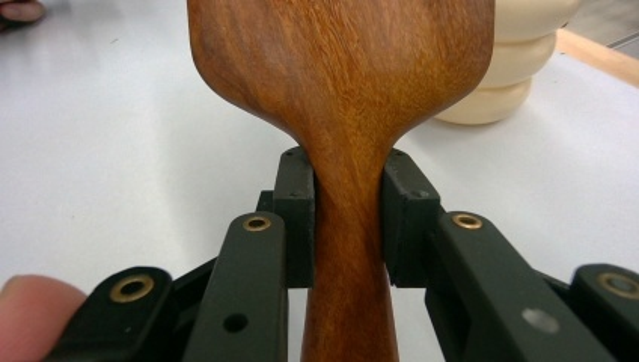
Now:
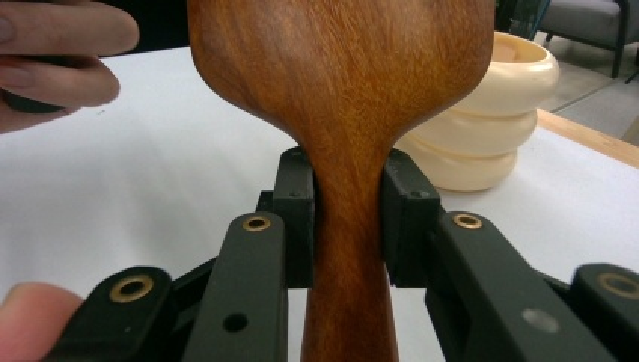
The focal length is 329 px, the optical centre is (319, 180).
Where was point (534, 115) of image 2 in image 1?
[551, 39]
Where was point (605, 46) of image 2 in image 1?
out of view
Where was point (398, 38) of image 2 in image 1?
moved
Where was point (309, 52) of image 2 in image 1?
moved
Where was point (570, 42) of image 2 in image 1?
out of view
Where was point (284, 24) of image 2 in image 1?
moved
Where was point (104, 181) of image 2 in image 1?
[114, 108]
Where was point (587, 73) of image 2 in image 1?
out of view
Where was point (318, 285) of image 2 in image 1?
on the gripper
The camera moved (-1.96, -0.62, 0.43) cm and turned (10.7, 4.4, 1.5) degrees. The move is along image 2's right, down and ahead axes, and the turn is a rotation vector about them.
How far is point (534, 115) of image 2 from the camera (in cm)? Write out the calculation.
Match in image 1: (551, 39)
Lens distortion: small
Without the rotation = (551, 39) rotated by (-10.7, -4.4, -1.5) degrees = (501, 107)
Disparity in x = 501 - 534 = -33 px
Pixels from centre = 501 - 319 = 182 px
Depth = (focal length * move right - pixels from centre * move ahead) / disparity = (329 * (-1.96) - 182 * 0.43) / (-33) = (-644.84 - 78.26) / (-33) = -723.1 / (-33) = 21.9 cm
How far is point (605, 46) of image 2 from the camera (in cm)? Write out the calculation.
Match in image 1: out of view, so can't triangulate
Depth by eye ~ 255.3 cm
